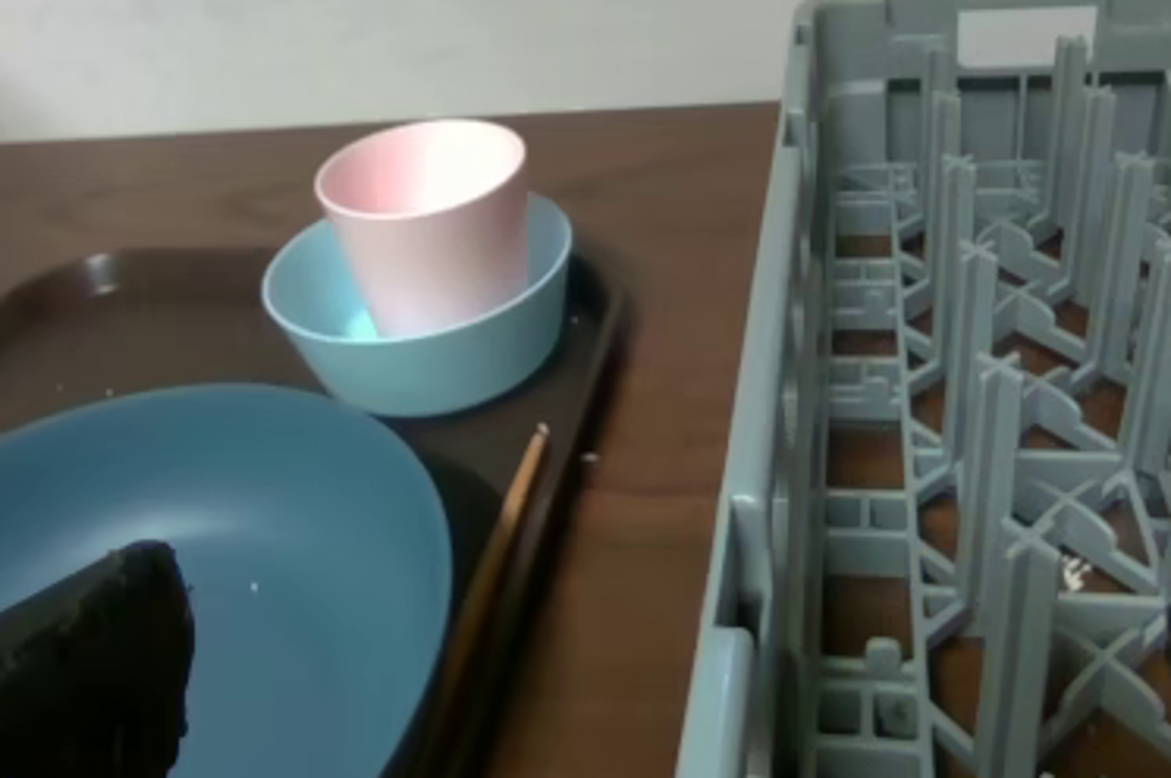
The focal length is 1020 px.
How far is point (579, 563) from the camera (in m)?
0.315
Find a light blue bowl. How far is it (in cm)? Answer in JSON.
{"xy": [422, 374], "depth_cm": 36.0}
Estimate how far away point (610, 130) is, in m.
0.597
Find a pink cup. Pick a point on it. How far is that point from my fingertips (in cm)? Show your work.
Where the fingertips would meet: at (666, 630), depth ~ 9.5 cm
Pink cup: at (459, 249), depth ~ 35.0 cm
Ahead = object depth - fingertip depth = 35.0 - 9.5 = 25.5 cm
Right of the fingertips ~ -7.2 cm
Down from the fingertips ~ -3.7 cm
Distance = sqrt(ahead**2 + right**2 + down**2) = sqrt(25.5**2 + (-7.2)**2 + (-3.7)**2) = 26.8 cm
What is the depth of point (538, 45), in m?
0.610
